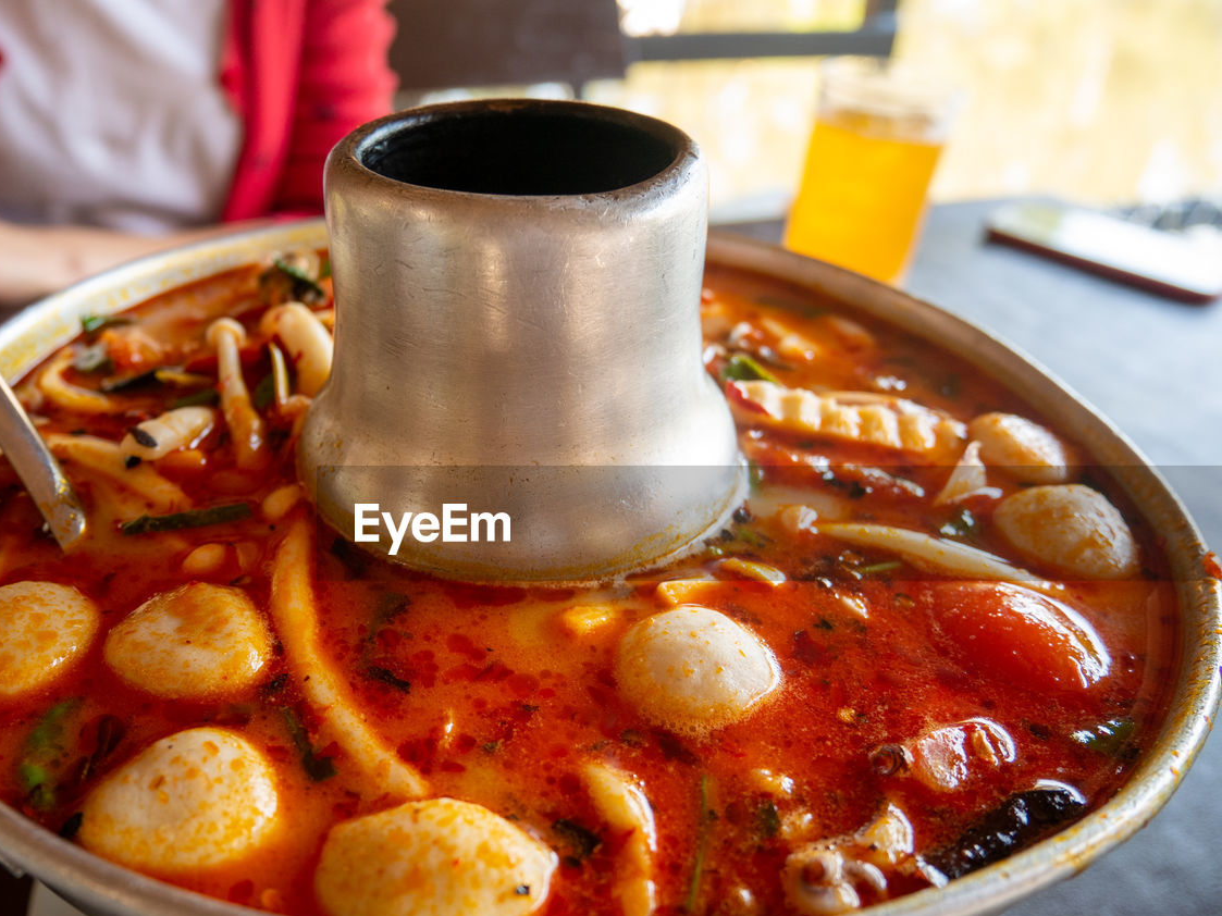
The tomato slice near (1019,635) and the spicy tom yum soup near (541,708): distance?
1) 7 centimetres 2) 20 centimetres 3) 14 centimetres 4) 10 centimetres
4
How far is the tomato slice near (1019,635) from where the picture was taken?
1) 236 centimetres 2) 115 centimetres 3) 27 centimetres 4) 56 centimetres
3
